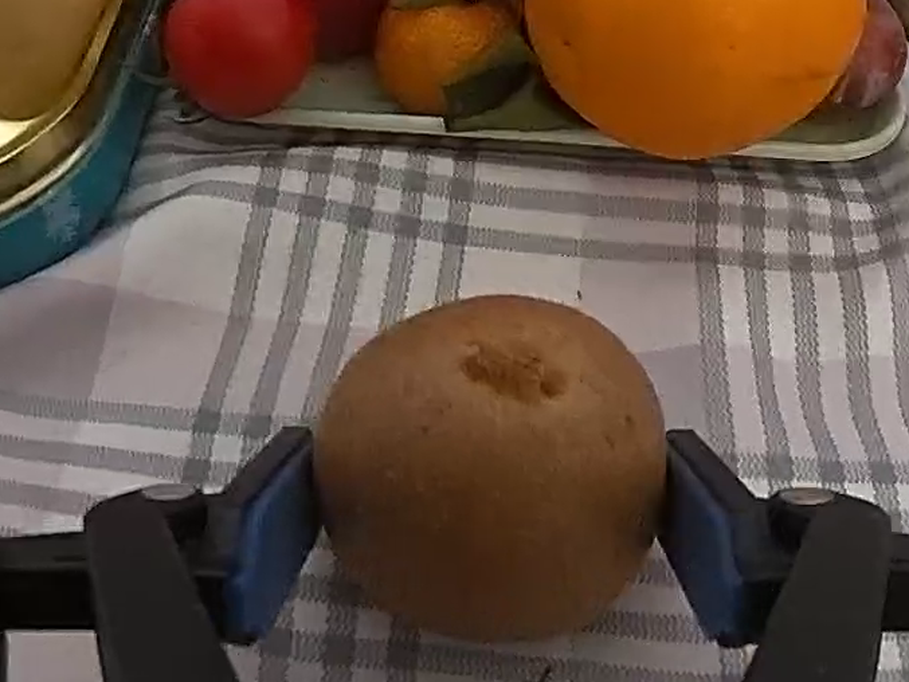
1. What would you say the width of the kiwi @ 490,447 is?
0.043 m.
2. Give the depth of the kiwi @ 490,447 relative to the camera.
0.111 m.
3. From the kiwi @ 490,447, how far is the tomato @ 238,35?
0.135 m.
